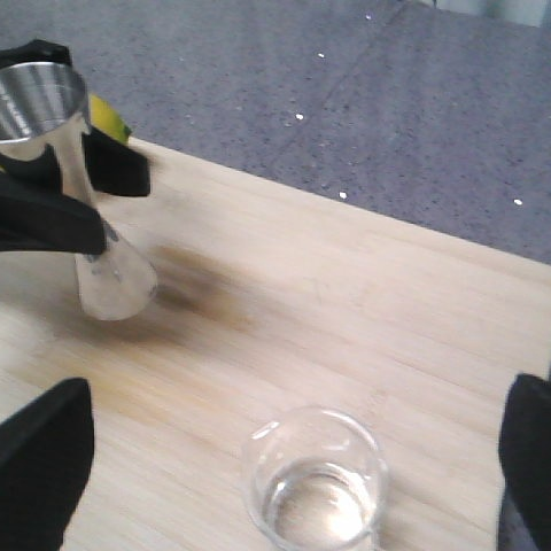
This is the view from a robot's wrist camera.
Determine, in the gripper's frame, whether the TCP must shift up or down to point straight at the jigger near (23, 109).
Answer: Up.
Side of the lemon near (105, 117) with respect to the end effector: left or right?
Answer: Left.
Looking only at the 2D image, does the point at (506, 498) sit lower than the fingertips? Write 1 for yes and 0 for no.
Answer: 1.
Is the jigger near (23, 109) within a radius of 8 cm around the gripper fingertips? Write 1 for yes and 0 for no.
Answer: 0
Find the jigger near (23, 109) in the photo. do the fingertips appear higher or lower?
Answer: Lower.
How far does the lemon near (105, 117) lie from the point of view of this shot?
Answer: 35.7 cm.
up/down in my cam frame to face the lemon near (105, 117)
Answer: Up.
